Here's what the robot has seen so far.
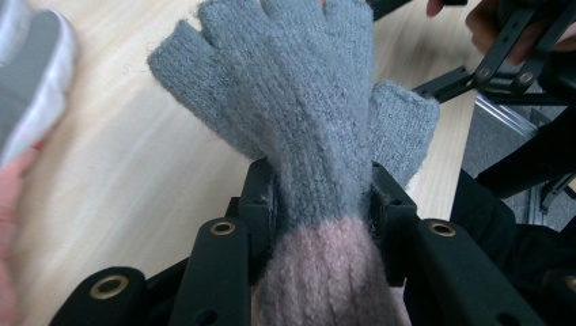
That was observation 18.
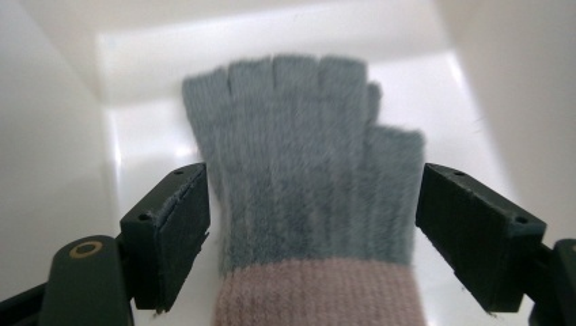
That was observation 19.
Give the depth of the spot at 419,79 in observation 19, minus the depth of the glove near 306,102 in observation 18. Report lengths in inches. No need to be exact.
4
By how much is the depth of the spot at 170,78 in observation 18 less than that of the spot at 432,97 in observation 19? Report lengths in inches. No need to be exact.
3
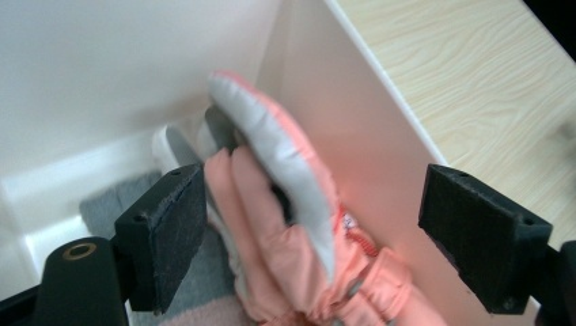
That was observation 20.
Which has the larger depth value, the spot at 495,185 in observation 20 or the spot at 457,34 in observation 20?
spot at 457,34 in observation 20
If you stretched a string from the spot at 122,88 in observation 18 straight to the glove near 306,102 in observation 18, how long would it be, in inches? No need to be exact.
6
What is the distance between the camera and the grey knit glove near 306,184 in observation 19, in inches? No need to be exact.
6
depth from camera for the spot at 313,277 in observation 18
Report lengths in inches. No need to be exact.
3
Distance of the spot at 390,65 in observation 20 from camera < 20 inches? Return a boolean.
True
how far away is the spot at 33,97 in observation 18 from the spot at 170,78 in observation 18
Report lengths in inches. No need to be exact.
5
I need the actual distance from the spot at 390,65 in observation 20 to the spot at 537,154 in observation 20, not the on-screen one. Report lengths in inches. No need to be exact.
9
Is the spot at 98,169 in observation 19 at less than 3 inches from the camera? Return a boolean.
False
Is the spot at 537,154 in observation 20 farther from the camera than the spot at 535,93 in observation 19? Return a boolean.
True
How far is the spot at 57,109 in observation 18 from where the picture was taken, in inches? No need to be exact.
7
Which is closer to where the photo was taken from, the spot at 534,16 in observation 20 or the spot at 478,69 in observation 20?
spot at 478,69 in observation 20
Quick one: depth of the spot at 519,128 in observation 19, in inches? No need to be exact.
7
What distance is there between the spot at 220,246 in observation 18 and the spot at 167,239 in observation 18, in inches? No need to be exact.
5
